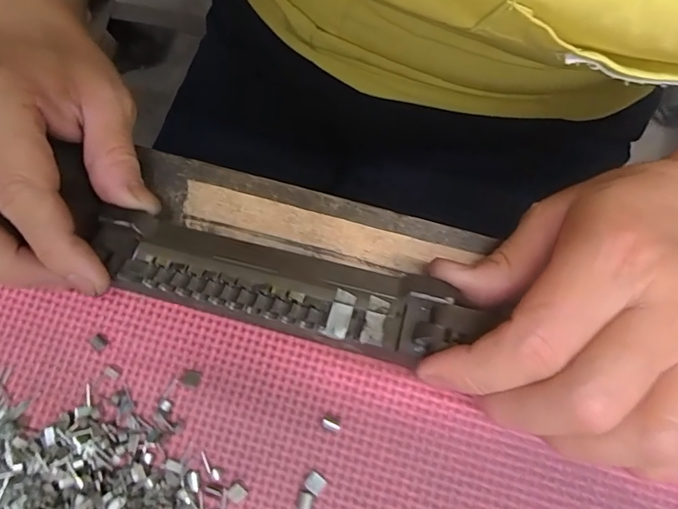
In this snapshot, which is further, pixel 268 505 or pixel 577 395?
pixel 268 505

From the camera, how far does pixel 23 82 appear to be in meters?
0.162

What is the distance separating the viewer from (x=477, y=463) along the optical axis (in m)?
0.167

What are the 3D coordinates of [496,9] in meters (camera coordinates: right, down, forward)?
(0.047, -0.073, 0.130)

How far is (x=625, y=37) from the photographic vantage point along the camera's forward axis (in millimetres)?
126

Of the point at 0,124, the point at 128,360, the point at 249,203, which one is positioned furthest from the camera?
the point at 249,203

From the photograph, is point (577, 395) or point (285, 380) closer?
point (577, 395)

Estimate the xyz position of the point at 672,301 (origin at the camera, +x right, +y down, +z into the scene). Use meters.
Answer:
(0.096, 0.014, 0.127)

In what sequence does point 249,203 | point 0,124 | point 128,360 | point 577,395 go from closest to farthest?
point 577,395
point 0,124
point 128,360
point 249,203

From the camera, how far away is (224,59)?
42.2 centimetres

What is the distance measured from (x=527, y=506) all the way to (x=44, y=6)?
28.3 centimetres

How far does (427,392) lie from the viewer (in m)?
0.173

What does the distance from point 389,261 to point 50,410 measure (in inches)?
6.06

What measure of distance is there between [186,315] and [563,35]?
0.168m

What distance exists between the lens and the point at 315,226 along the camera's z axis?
20.1 centimetres

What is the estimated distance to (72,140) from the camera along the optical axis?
0.618 ft

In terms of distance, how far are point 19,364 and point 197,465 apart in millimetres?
87

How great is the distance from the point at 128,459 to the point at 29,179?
11.1cm

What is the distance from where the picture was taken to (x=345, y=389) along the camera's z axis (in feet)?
0.574

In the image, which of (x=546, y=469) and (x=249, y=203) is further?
(x=249, y=203)

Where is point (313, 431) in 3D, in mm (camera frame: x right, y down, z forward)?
(-10, 70, 172)

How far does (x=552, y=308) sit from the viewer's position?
128mm

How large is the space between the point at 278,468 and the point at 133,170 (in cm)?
13.9
